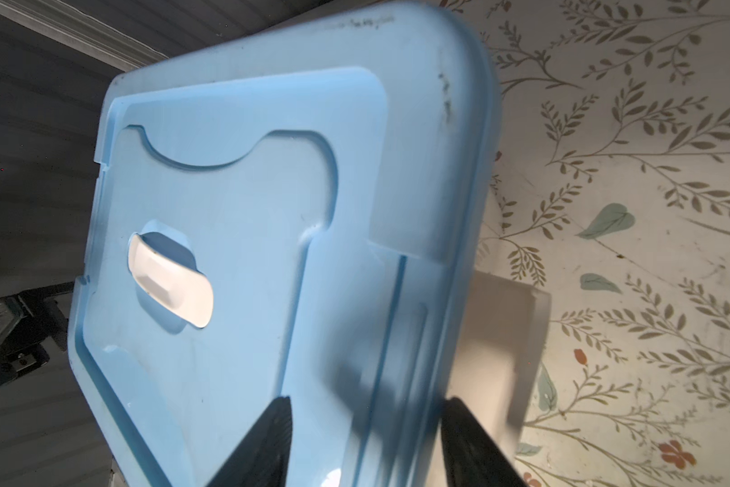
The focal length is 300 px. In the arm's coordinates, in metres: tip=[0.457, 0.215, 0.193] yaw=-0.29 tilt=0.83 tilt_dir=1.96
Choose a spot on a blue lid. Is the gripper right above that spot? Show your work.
Blue lid: at (294, 151)
Spot straight below the gripper: (363, 414)
Error right in the image: about -0.027 m
Error up in the image: about 0.085 m
Image right, in the arm's axes = (cos(yaw), sin(yaw)) = (cos(-0.29), sin(-0.29)) = (0.958, -0.286)
Image up, in the arm's axes = (-sin(yaw), cos(yaw)) = (0.286, 0.958)
Move = error right * image right + error up * image up = -0.027 * (0.958, -0.286) + 0.085 * (0.286, 0.958) = (-0.002, 0.089) m
New position = tip + move = (0.457, 0.215) + (-0.002, 0.089) = (0.455, 0.304) m
Length of the move = sqrt((-0.002)^2 + 0.089^2) = 0.089 m
Lined up (within 0.02 m)? 0.089 >= 0.02, so no
